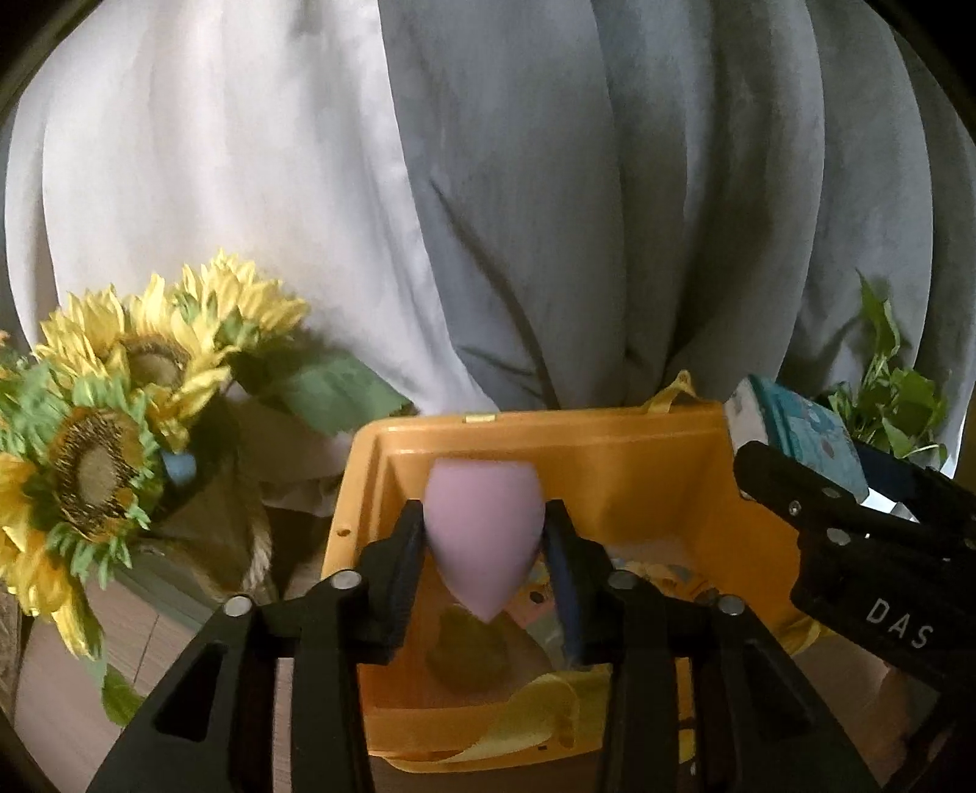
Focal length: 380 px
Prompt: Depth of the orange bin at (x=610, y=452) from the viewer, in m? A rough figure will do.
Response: 0.25 m

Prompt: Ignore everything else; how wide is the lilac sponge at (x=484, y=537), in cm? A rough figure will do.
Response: 3 cm

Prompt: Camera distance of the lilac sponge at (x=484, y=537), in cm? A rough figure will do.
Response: 10 cm

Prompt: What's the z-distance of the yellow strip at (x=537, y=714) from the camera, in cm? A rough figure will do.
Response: 8 cm

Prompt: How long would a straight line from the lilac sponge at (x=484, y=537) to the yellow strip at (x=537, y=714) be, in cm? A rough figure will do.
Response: 6 cm

